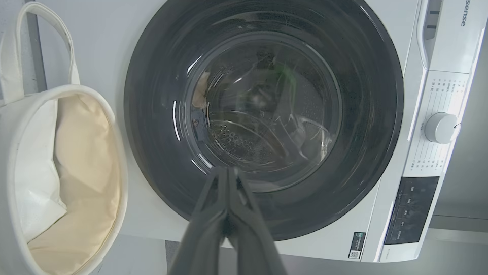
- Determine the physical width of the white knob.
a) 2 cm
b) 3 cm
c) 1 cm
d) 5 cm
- d
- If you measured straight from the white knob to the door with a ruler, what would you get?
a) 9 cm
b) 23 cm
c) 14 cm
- c
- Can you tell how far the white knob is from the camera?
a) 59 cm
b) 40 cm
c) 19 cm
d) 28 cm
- b
